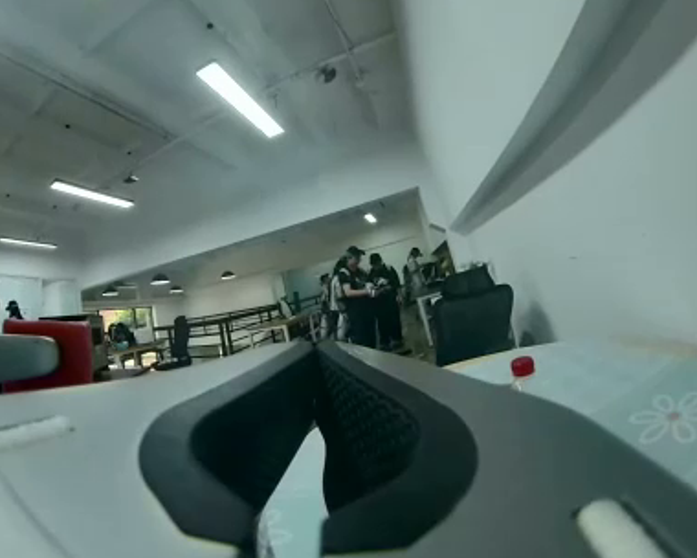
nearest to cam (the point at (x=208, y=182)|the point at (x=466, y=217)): the point at (x=466, y=217)
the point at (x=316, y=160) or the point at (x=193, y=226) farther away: the point at (x=193, y=226)
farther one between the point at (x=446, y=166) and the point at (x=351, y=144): the point at (x=351, y=144)
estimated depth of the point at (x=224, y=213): 14.1 ft
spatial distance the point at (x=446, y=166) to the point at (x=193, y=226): 14.1 ft
